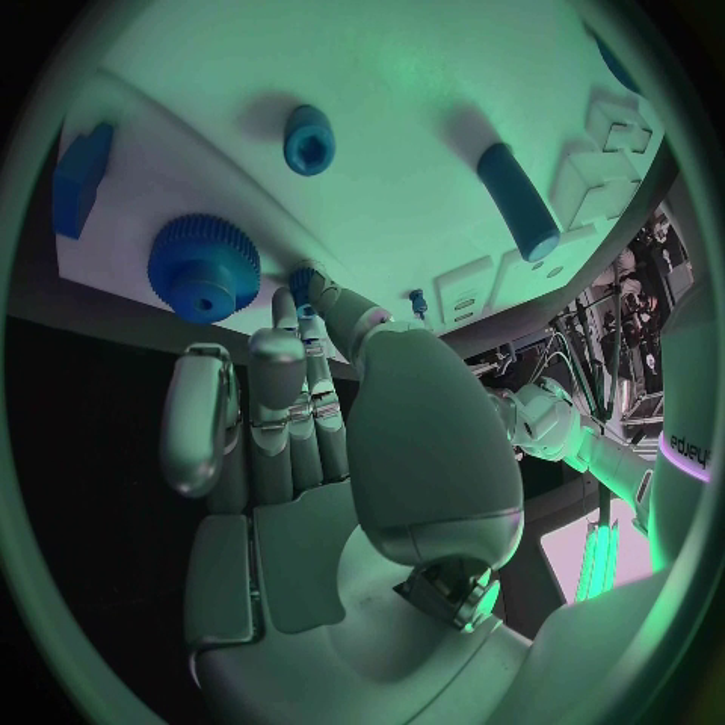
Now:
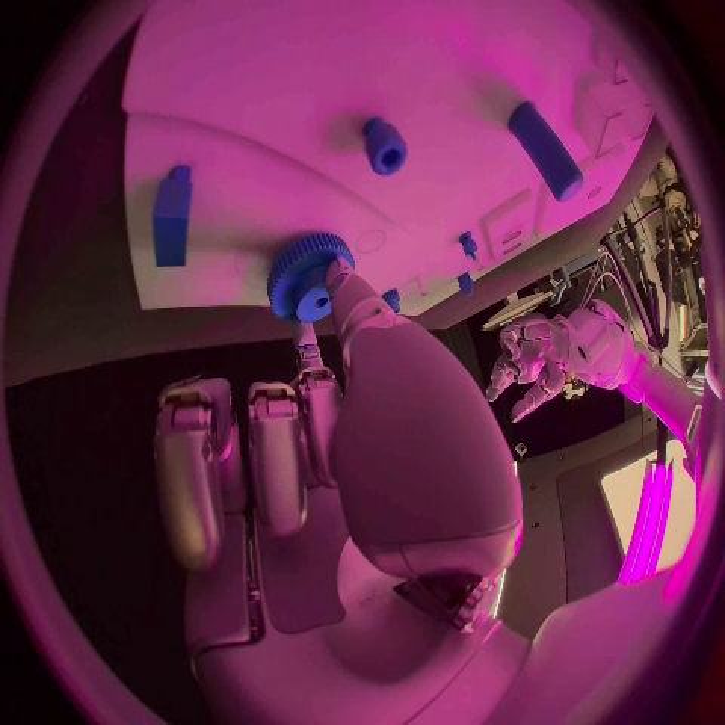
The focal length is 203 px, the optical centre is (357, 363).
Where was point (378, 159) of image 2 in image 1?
[292, 147]
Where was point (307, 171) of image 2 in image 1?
[228, 162]
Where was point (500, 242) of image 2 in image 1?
[452, 307]
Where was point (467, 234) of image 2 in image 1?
[418, 292]
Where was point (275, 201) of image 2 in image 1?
[190, 191]
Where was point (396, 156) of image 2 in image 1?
[320, 151]
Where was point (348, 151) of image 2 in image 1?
[270, 142]
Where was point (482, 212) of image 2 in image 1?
[437, 270]
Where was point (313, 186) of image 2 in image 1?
[235, 184]
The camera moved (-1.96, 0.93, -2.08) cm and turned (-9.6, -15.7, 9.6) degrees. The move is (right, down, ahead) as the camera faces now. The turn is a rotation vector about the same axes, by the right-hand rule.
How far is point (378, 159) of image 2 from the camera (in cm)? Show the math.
Match in image 1: (292, 147)
Lens distortion: too large to triangulate
Estimated depth ≈ 5.3 cm
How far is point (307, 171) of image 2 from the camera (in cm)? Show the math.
Match in image 1: (228, 162)
Lens distortion: too large to triangulate
Estimated depth ≈ 7.3 cm
